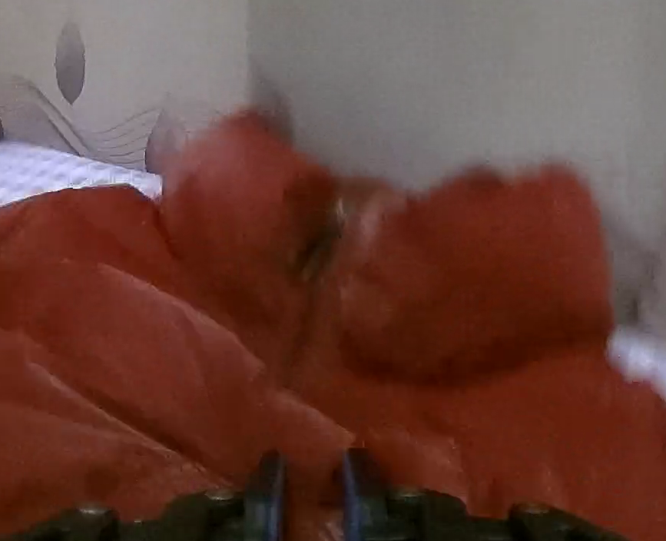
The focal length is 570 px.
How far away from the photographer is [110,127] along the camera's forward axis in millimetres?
384

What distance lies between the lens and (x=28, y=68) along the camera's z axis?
413 millimetres

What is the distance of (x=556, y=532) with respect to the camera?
76 mm

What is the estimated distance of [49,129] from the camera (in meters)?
0.437

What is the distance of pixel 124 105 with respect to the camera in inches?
14.35

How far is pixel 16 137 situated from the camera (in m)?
0.468
